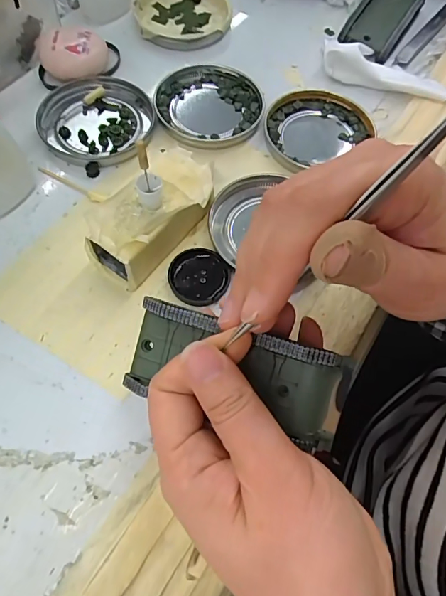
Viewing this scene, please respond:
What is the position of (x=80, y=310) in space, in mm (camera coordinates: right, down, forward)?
(-82, 7, 245)

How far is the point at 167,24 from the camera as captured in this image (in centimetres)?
36.6

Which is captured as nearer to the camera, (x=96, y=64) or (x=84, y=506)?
(x=84, y=506)

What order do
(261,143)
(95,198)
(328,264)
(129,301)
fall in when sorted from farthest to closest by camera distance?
(261,143) > (95,198) > (129,301) > (328,264)

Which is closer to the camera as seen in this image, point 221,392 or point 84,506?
point 221,392

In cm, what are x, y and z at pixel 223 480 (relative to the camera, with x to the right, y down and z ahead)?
(0.0, 6.6, 15.5)

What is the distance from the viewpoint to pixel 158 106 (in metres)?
0.316

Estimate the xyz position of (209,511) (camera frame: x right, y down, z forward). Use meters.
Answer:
(-0.005, 0.074, 0.148)

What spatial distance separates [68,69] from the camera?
1.029 ft

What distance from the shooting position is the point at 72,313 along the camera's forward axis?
244 mm

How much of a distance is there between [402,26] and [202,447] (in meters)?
0.368

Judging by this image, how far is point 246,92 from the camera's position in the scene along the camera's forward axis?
0.324m

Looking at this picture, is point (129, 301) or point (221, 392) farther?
point (129, 301)

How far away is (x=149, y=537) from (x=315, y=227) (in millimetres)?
158

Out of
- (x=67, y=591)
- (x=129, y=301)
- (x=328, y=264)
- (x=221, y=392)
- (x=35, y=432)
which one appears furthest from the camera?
(x=129, y=301)

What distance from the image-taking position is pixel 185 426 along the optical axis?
0.166 metres

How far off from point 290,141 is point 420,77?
0.406 feet

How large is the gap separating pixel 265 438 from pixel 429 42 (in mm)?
385

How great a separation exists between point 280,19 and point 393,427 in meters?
0.364

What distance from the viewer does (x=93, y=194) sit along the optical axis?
278mm

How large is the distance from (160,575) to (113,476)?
0.157 ft

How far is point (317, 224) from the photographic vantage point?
0.438ft

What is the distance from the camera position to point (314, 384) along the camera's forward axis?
0.180 metres
